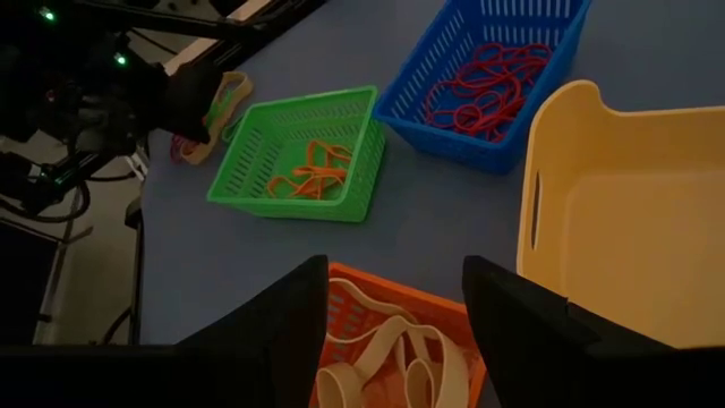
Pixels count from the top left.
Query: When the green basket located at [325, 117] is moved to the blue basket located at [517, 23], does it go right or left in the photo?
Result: Right
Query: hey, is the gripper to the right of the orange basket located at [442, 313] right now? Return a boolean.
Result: False
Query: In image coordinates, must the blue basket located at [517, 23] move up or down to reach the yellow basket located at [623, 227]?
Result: Down
